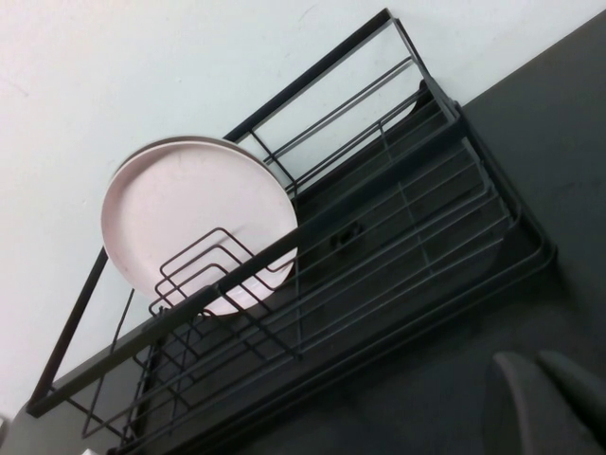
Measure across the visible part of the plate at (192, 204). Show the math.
Real size ≈ 18.2 cm
Edge pixels: (112, 259), (258, 161)
Size in pixels = √((258 - 112)² + (259 - 161)²) = 176 px
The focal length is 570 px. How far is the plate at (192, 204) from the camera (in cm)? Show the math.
Depth = focal length · real size / size in pixels = 570 · 18.2 / 176 = 58.9 cm
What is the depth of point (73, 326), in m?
0.556
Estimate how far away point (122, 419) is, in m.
0.591
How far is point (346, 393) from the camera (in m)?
0.441
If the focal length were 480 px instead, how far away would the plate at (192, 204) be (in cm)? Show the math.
Depth = focal length · real size / size in pixels = 480 · 18.2 / 176 = 49.6 cm
